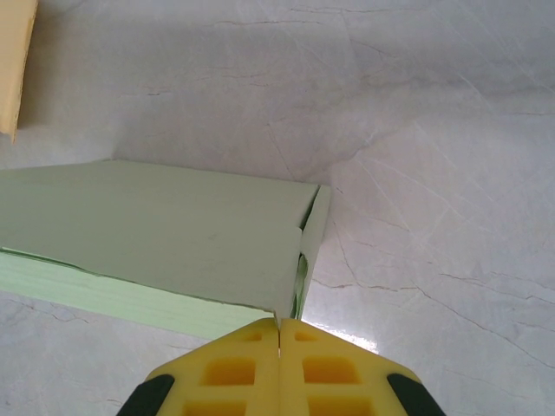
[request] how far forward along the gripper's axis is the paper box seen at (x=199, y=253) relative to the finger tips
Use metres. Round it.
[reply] 0.02 m more.
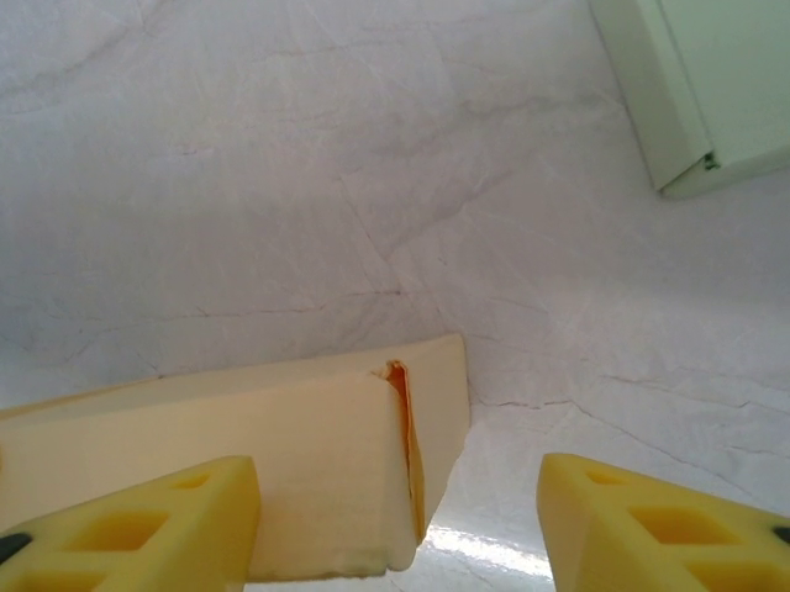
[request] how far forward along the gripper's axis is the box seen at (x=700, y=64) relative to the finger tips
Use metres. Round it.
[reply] 0.09 m more.
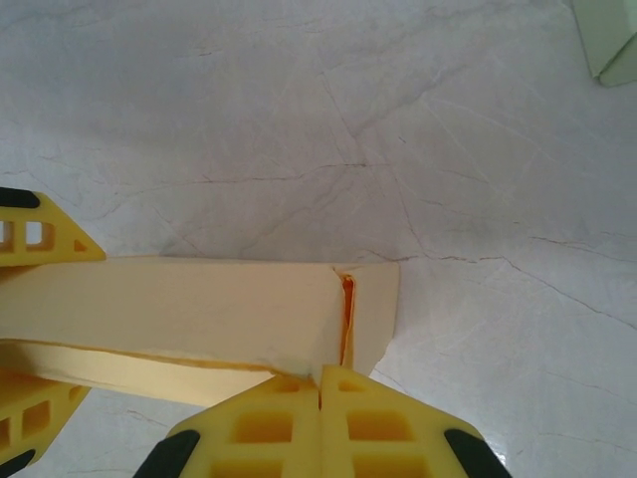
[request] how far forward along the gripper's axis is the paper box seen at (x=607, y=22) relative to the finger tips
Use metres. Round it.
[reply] 0.10 m more.
